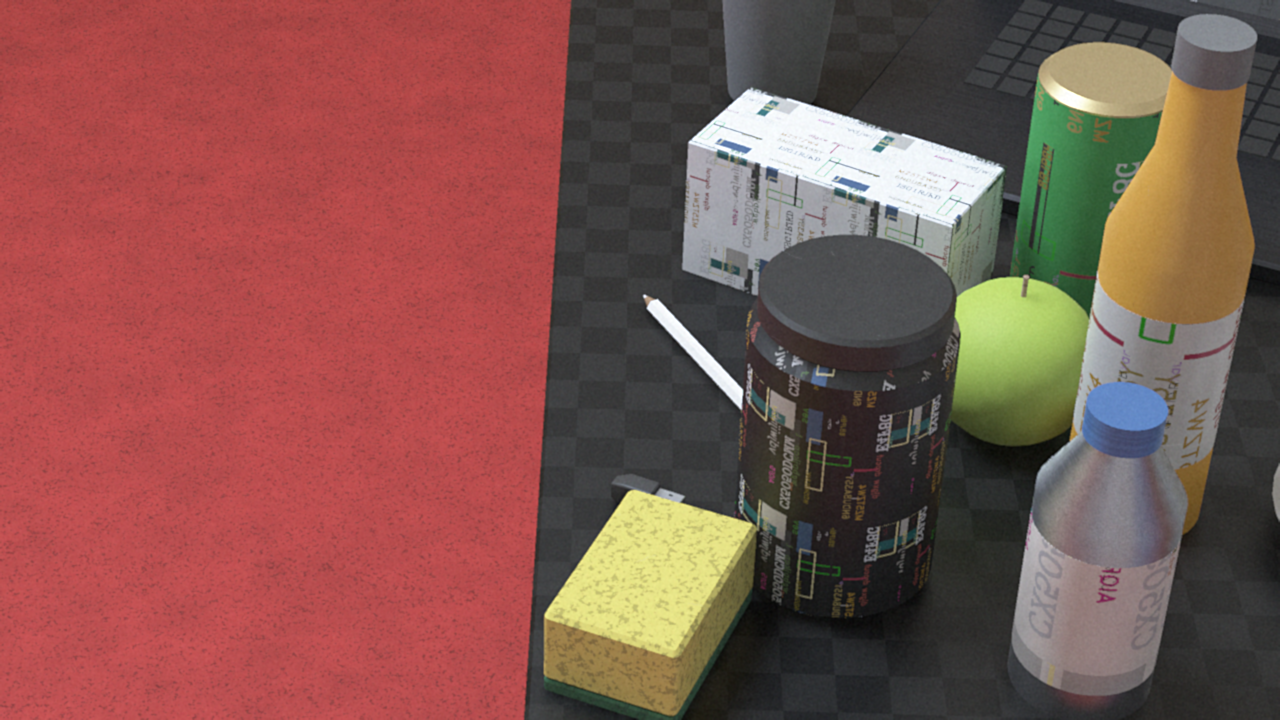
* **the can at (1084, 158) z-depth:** 1148 millimeters
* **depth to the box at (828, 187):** 1159 millimeters
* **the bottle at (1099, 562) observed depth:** 933 millimeters
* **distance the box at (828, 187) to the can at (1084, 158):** 118 millimeters
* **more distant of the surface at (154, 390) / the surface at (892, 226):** The surface at (154, 390)
